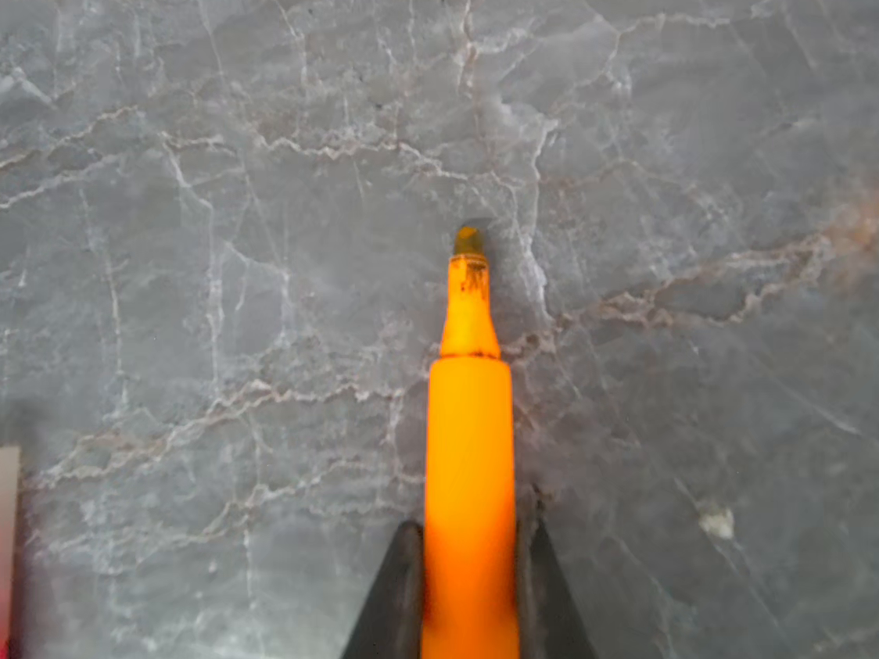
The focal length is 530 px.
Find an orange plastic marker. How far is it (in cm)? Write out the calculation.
Position in the image: (471, 643)
Edges: (425, 482), (513, 482)
Apparent size = 513 - 425 = 88 px
Physical size ≈ 1.4 cm
Distance from the camera = focal length · physical size / apparent size = 530 · 1.4 / 88 = 8.4 cm
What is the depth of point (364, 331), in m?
0.109
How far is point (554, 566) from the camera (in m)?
0.078
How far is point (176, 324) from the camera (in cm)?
11.5
